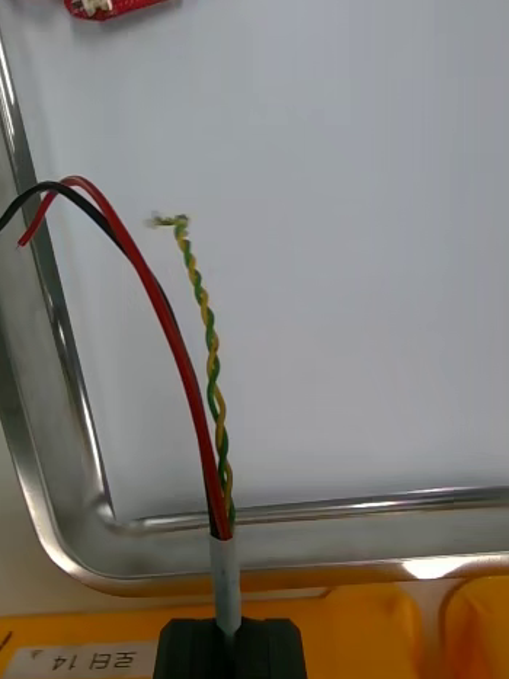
Q1. How far apart are the spot at column 498, row 336 and the spot at column 146, row 452 in real space, point to point?
A1. 0.158 m

Q2. Please compute the straight-line distance between the spot at column 96, row 442 and the spot at column 3, row 80.
A2. 0.152 m

Q3. Camera distance of the spot at column 304, row 420?
A3. 0.248 m

Q4. How much more distant than the spot at column 15, row 418 is the spot at column 96, row 442?
A4. 0.034 m

